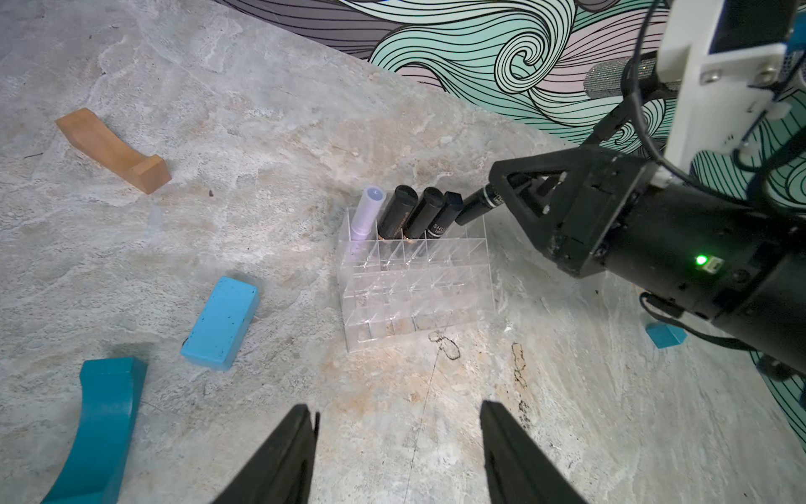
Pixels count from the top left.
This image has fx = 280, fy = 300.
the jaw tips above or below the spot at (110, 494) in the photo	above
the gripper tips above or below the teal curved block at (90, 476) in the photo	above
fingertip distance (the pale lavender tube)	6.2 inches
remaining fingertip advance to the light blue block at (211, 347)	3.3 inches
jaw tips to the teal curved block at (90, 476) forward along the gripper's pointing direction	1.0 inches
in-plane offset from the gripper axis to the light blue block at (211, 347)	5.0 inches to the left, 2.0 inches down
